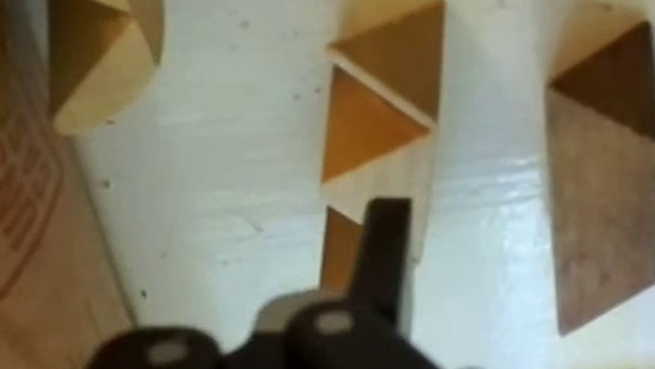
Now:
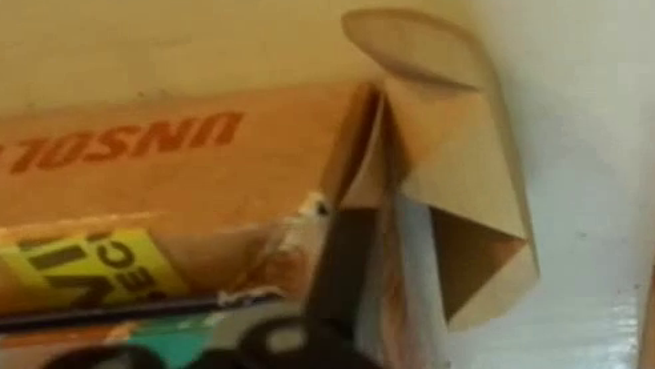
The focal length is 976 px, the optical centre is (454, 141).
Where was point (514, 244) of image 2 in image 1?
[120, 20]
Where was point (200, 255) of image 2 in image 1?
out of view
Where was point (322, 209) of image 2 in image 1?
out of view
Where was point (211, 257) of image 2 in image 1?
out of view
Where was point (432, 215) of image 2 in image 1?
out of view
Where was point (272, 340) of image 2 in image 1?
on the gripper
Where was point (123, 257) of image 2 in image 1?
out of view
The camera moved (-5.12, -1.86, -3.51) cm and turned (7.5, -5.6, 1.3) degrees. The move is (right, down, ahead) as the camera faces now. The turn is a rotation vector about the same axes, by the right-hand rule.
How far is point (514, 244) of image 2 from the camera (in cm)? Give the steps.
Match in image 1: (120, 20)
Lens distortion: small
Corrected for the turn = (120, 20) rotated by (-7.5, 5.6, -1.3) degrees = (224, 156)
Shift in x = 224 - 514 = -290 px
Pixels from centre = 224 - 454 = -230 px
Depth = (focal length * move right - pixels from centre * move ahead) / shift = (976 * (-5.12) - (-230) * (-3.51)) / (-290) = (-4997.12 - 807.3) / (-290) = -5804.42 / (-290) = 20.0 cm
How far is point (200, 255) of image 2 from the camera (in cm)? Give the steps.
Match in image 1: out of view, so can't triangulate
Depth ≈ 17.0 cm
